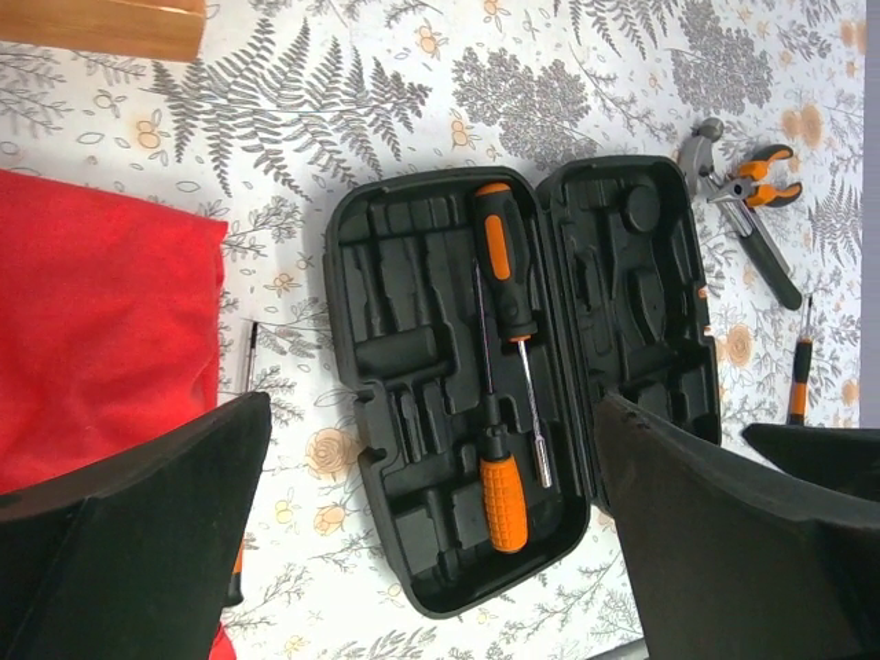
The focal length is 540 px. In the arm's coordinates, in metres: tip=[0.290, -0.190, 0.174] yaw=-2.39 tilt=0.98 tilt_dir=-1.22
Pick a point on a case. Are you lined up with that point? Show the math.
Case: pixel (615, 281)
Spot straight below the gripper: (281, 371)
Error right in the picture ≈ 0.238 m
Error up in the picture ≈ 0.061 m
Picture right, in the arm's axes = (cos(yaw), sin(yaw)) = (cos(-2.39), sin(-2.39)) = (-0.731, -0.683)
Picture up, in the arm's axes = (-sin(yaw), cos(yaw)) = (0.683, -0.731)
Move = error right × picture right + error up × picture up = 0.238 × (-0.731, -0.683) + 0.061 × (0.683, -0.731) = (-0.132, -0.207) m
Goal = tip + move = (0.290, -0.190) + (-0.132, -0.207) = (0.158, -0.397) m
Distance to move = √((-0.132)² + (-0.207)²) = 0.246 m
Lined up (within 0.02 m)? 0.246 ≥ 0.02, so no
